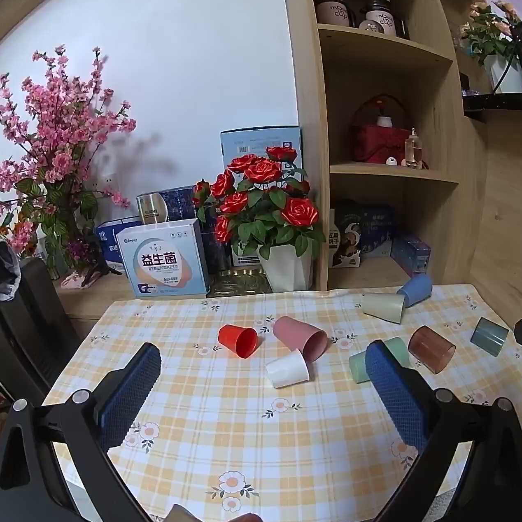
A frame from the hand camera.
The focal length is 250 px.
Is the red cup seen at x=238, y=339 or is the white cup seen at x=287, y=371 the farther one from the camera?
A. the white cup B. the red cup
B. the red cup
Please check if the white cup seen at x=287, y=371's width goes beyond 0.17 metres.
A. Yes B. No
B. No
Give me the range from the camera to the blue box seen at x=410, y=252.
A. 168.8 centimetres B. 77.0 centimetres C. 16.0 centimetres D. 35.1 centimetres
B. 77.0 centimetres
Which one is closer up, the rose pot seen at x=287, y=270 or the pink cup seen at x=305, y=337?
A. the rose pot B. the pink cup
B. the pink cup
